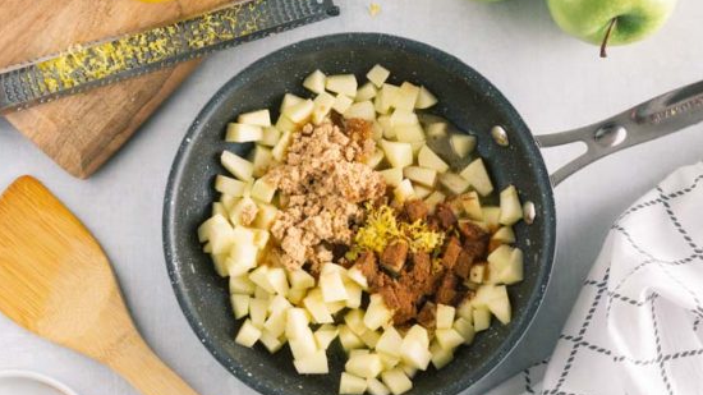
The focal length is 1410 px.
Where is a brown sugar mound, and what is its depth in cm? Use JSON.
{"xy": [322, 192], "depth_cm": 87.0}
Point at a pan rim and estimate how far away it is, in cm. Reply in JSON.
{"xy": [278, 393], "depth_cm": 83.6}
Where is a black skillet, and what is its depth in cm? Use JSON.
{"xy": [500, 156], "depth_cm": 89.7}
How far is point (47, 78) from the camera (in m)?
0.883
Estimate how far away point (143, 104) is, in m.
0.898
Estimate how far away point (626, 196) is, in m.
0.918
